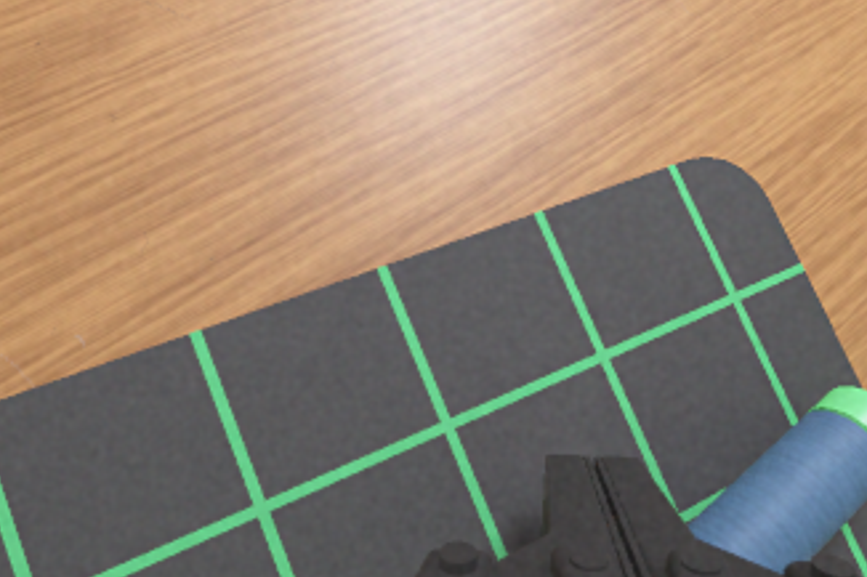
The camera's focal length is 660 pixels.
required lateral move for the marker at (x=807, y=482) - right
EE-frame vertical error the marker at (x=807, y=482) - 0.4 cm up
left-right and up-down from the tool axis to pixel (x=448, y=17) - 2.6 cm left, 9.0 cm up
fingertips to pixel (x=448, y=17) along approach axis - 4.5 cm
